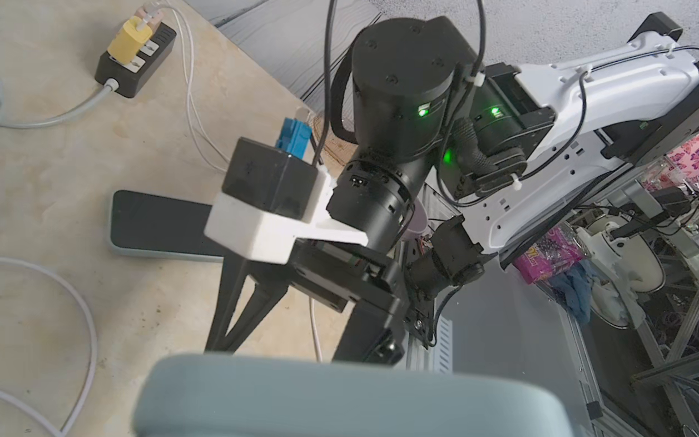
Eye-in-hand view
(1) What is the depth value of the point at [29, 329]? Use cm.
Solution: 29.0 cm
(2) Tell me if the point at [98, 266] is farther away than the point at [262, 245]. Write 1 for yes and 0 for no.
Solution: 1
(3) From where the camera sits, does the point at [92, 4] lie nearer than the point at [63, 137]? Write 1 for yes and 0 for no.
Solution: 0
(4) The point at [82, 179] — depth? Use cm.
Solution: 37.5 cm
